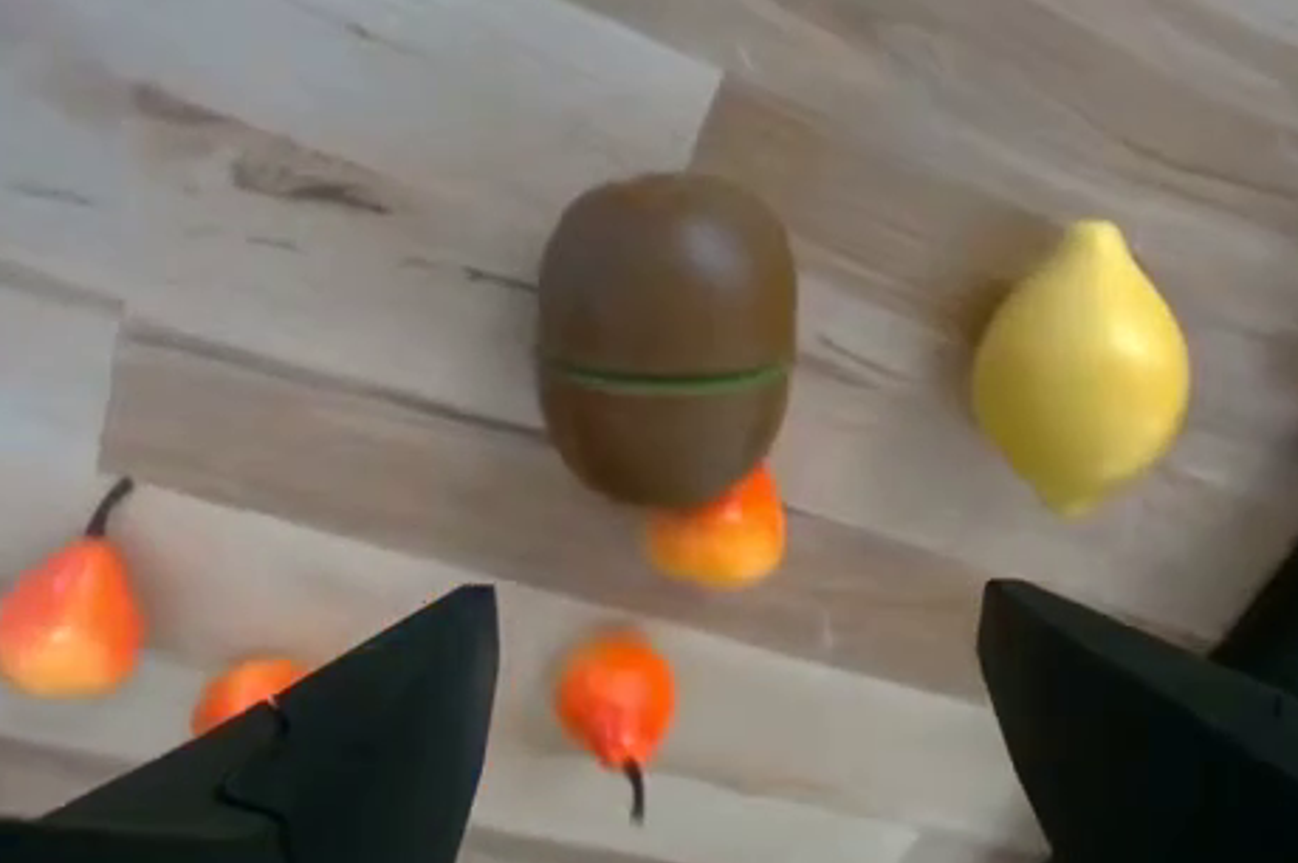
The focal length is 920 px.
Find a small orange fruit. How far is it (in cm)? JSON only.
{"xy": [718, 537], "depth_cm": 20.4}
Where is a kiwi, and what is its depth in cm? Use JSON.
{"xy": [670, 337], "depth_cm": 16.9}
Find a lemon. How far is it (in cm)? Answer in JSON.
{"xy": [1082, 365], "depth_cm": 18.9}
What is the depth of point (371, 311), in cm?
20.0
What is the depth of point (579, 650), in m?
0.249
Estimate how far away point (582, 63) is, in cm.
18.2
